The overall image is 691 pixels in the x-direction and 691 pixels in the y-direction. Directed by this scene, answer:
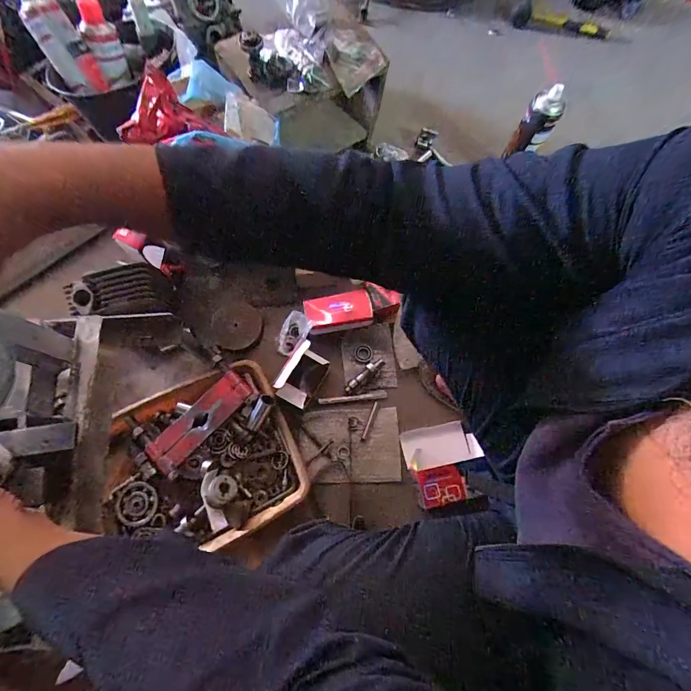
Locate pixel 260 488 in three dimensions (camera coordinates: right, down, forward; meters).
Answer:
(-0.153, 0.257, 0.644)

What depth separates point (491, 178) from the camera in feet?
0.88

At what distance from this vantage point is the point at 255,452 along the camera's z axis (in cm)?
65.1

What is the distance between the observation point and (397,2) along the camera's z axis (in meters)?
1.03

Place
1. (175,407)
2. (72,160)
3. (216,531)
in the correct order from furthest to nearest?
(175,407)
(216,531)
(72,160)

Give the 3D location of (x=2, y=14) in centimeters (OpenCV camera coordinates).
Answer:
(-82.6, -79.5, 85.8)

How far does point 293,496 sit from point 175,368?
13.71 inches

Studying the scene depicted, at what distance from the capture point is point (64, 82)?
650mm

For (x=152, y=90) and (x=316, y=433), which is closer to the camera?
(x=152, y=90)

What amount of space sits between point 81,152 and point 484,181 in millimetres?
269

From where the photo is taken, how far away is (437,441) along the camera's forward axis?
68.3 centimetres

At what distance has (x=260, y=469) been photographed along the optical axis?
0.66 meters

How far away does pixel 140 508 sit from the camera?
0.62 metres

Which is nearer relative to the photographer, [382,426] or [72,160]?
[72,160]

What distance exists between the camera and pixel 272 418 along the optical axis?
664 mm

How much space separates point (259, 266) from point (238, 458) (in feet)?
1.17

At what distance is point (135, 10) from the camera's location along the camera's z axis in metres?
0.63

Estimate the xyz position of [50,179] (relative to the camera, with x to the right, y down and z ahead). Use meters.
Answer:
(-0.179, -0.100, 0.216)

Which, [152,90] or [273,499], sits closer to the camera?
[152,90]

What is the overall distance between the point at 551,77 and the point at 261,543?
169.0 centimetres

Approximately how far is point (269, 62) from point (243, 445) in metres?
0.68

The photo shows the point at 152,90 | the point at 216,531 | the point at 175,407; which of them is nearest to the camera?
the point at 152,90

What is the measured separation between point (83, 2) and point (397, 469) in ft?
3.19
